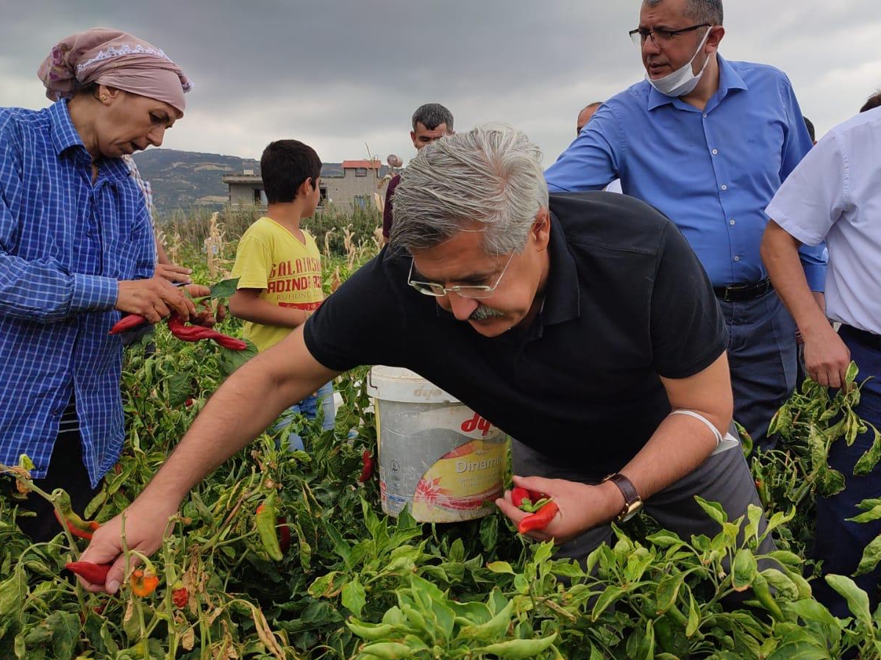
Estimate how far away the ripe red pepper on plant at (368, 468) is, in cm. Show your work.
Endpoints: (368, 449), (363, 483)
Physical size ≈ 9.0 cm
Apparent size = √((368 − 363)² + (483 − 449)²) = 34 px
Focal length ≈ 790 px
Depth = focal length × physical size / apparent size = 790 × 9.0 / 34 = 209.1 cm
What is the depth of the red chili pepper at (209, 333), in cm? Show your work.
Endpoints: (167, 324), (246, 349)
Physical size ≈ 18.9 cm
Apparent size = √((246 − 167)² + (349 − 324)²) = 83 px
Depth = focal length × physical size / apparent size = 790 × 18.9 / 83 = 179.9 cm
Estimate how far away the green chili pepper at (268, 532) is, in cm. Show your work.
Endpoints: (262, 501), (281, 559)
Physical size ≈ 11.1 cm
Apparent size = √((281 − 262)² + (559 − 501)²) = 61 px
Depth = focal length × physical size / apparent size = 790 × 11.1 / 61 = 143.8 cm
